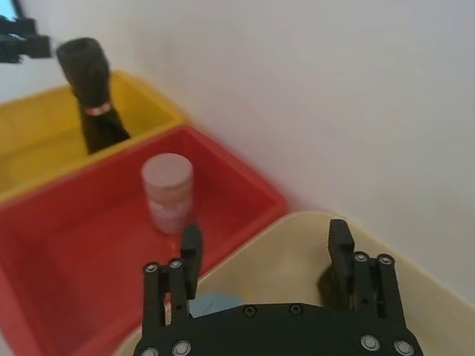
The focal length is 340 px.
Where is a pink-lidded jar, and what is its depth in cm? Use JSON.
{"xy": [167, 173], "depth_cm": 33.4}
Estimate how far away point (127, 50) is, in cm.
49.5
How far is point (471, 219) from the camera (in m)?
0.240
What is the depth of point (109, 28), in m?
0.509
